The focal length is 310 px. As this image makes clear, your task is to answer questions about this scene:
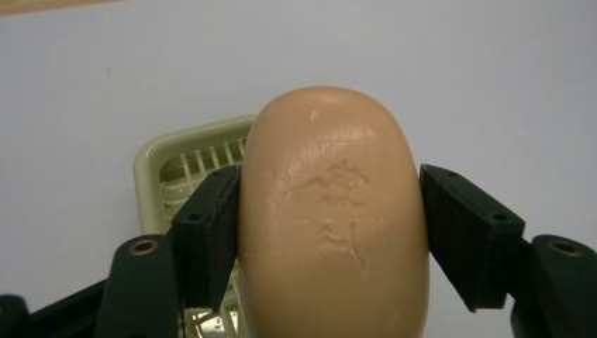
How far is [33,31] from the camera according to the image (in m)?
0.248

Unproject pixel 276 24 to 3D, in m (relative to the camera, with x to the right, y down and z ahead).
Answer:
(-0.020, -0.134, 0.281)

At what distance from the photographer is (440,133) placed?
0.764ft

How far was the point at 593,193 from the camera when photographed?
21.8cm

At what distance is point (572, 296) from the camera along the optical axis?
0.170 ft

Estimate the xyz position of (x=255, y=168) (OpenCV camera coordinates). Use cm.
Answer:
(-1.2, 0.0, 8.6)

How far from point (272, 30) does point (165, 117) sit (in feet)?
0.423

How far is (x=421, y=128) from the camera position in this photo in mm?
233

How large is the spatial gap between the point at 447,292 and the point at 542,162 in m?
0.136

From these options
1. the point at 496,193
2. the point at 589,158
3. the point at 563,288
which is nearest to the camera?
the point at 563,288

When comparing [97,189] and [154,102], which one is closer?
[97,189]

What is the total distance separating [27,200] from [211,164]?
0.109 m

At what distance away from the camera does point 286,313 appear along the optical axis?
2.90 inches

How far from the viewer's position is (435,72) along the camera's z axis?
0.879 feet

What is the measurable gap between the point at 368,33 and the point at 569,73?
0.631 ft

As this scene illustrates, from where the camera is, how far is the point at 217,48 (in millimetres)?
258

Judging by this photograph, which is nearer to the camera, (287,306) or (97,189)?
(287,306)
